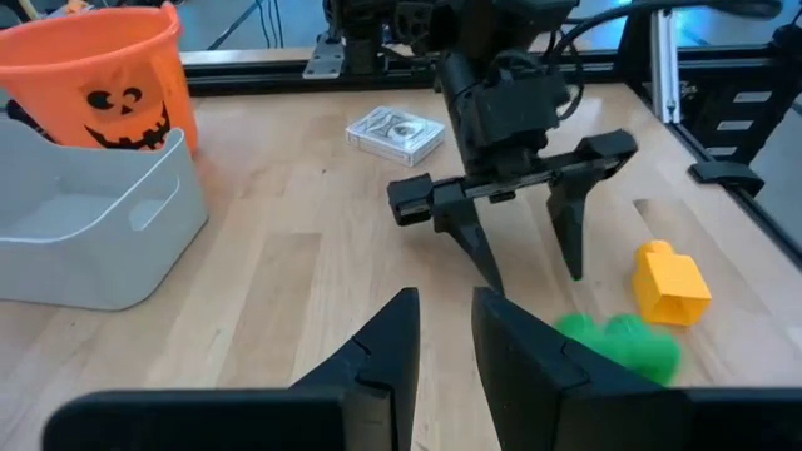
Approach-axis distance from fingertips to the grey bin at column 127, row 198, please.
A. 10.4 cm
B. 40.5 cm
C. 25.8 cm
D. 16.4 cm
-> D. 16.4 cm
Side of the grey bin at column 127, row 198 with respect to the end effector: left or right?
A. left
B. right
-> A. left
